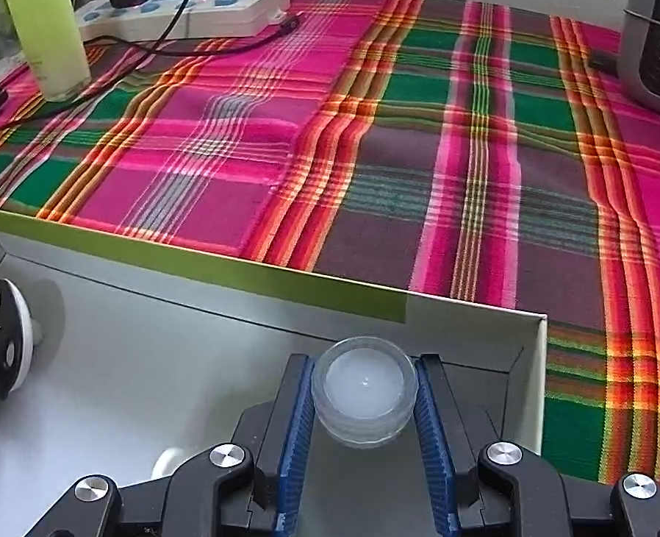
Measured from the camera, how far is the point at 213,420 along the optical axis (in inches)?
5.35

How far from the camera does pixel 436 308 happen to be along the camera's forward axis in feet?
0.385

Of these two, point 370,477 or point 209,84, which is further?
point 209,84

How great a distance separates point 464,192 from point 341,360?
108 millimetres

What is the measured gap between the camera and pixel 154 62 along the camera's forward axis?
304mm

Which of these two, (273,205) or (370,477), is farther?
(273,205)

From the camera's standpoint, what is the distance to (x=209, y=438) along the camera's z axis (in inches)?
5.22

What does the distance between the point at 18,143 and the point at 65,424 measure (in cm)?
23.2

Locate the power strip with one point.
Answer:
[194,13]

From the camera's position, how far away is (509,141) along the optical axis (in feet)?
0.684

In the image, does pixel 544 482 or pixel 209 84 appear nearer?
pixel 544 482

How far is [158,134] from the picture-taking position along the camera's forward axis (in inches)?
9.38

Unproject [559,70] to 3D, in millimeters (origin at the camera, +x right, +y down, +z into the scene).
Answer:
(155, -135, 259)

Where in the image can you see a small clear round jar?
(361, 399)

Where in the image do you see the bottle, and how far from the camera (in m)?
(43, 12), 0.239 m

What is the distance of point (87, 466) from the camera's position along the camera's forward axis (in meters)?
0.127

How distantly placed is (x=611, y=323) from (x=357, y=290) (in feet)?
0.326

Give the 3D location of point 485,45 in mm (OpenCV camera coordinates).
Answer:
(110, -159, 282)

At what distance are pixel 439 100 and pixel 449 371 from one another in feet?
0.533

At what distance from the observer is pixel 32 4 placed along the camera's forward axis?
0.229 m
